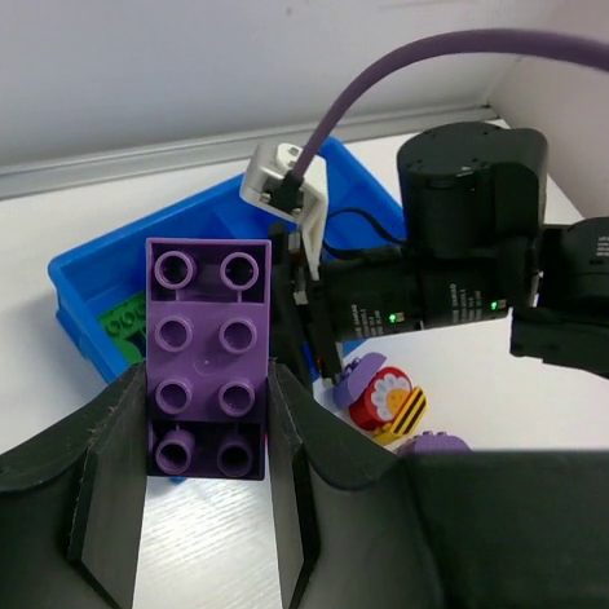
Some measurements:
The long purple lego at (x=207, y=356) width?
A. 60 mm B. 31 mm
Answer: B. 31 mm
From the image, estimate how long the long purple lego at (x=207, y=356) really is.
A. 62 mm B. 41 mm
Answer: A. 62 mm
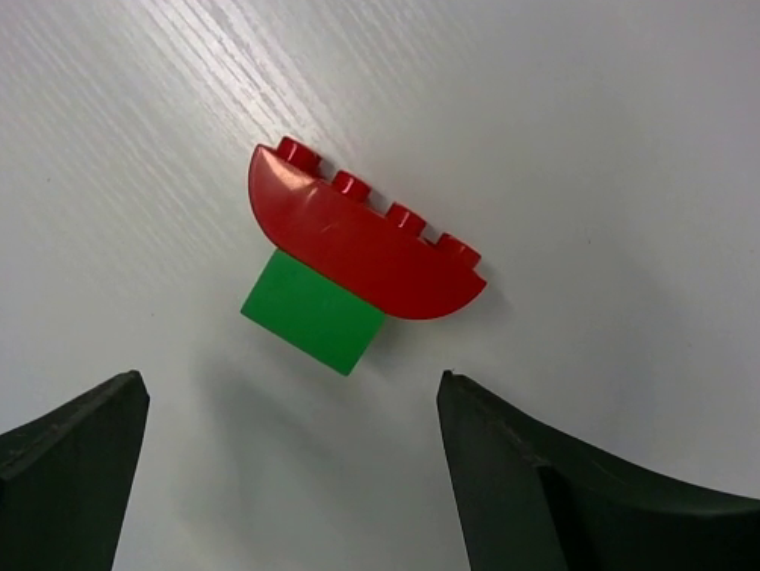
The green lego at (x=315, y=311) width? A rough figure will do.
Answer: 19 mm
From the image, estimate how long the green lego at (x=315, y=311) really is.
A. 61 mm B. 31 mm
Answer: B. 31 mm
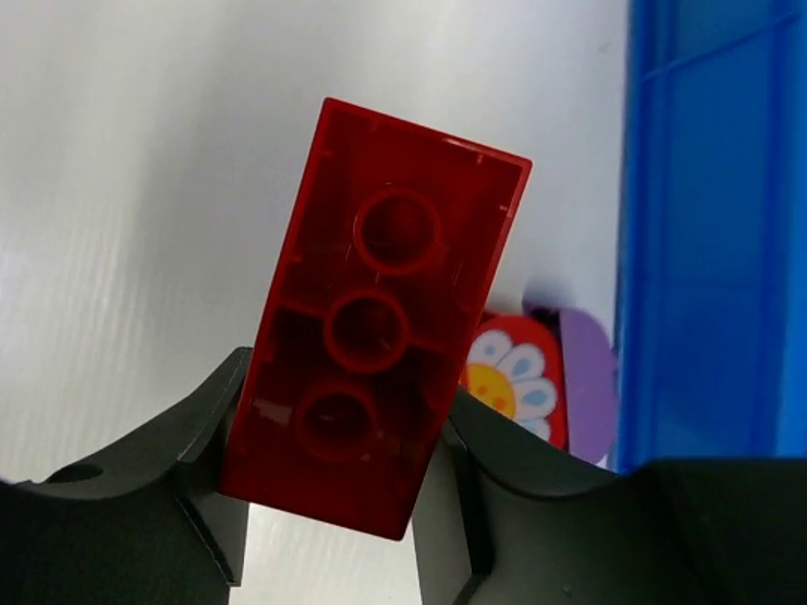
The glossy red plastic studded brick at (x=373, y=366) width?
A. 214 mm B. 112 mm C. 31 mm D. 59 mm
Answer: C. 31 mm
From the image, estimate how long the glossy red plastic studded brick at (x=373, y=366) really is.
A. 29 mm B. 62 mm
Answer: B. 62 mm
